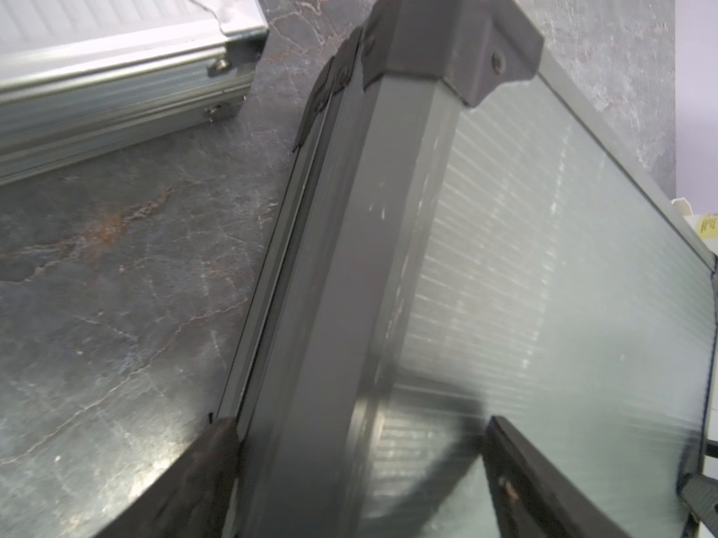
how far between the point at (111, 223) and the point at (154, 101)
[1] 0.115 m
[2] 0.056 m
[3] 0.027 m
2
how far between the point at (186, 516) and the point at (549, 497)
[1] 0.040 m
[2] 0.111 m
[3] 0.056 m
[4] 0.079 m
4
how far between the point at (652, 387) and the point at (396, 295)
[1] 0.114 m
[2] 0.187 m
2
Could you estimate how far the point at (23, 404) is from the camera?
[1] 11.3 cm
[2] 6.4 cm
1
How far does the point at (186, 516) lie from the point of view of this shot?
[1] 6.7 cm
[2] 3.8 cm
1
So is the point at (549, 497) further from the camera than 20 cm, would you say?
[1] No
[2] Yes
1
